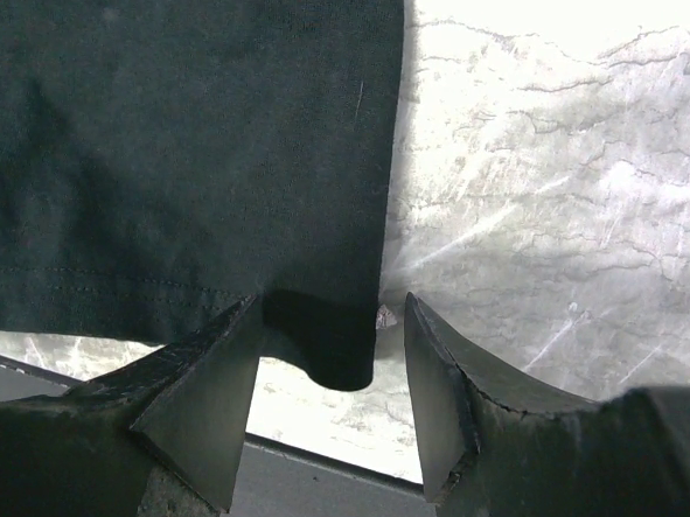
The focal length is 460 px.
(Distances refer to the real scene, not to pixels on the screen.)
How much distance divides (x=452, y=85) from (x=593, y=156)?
41 mm

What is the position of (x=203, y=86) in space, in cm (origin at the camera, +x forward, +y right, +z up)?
(14.0, -4.3, 5.3)

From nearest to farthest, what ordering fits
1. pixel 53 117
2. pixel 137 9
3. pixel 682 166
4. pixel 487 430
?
1. pixel 487 430
2. pixel 682 166
3. pixel 137 9
4. pixel 53 117

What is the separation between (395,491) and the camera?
0.186m

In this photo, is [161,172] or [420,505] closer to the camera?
[161,172]

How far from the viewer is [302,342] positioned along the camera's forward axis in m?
0.165

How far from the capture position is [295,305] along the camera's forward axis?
159 mm

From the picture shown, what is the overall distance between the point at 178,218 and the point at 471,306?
0.104m

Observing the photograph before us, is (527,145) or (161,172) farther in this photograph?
(161,172)

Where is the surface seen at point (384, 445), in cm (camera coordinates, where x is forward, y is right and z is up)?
(17.9, 1.5, -7.3)

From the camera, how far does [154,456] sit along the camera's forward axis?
70mm

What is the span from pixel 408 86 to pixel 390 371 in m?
0.096

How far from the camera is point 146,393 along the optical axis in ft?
0.241

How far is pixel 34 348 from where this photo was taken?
0.724ft

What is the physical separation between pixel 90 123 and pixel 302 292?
0.307ft

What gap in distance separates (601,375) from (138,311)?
0.166m

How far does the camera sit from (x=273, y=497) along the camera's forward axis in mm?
209

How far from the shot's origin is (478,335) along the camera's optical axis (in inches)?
5.81

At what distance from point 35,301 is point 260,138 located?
13.2 centimetres

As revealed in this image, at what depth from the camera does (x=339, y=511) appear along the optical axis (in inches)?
7.86

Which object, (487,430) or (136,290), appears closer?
(487,430)

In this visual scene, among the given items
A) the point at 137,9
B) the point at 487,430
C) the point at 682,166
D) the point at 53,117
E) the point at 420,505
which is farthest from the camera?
the point at 420,505

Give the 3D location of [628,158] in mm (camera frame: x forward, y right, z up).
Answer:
(115, 72, 26)
